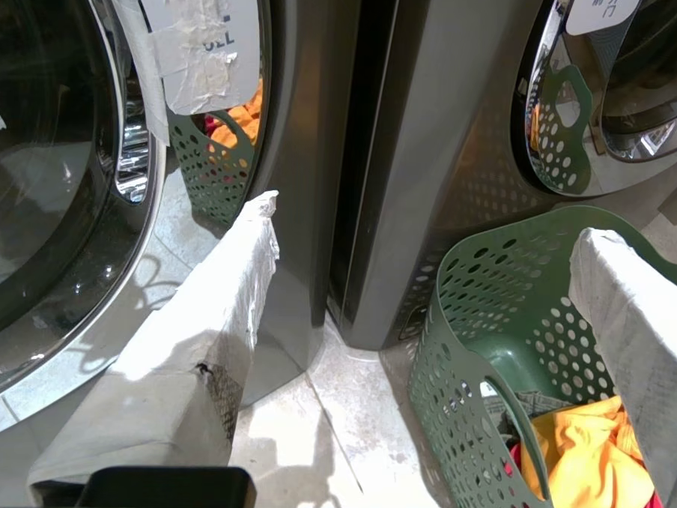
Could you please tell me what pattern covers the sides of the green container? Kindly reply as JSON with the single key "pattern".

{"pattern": "round and oval holes"}

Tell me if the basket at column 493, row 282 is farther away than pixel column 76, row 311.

yes

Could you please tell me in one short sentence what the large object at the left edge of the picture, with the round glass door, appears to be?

It appears to be a front-loading washing machine or dryer.

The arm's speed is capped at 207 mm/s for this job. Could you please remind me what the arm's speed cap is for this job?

207 mm/s

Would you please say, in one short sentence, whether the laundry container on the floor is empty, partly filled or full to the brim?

It is partly filled, with some fabric lying at the bottom.

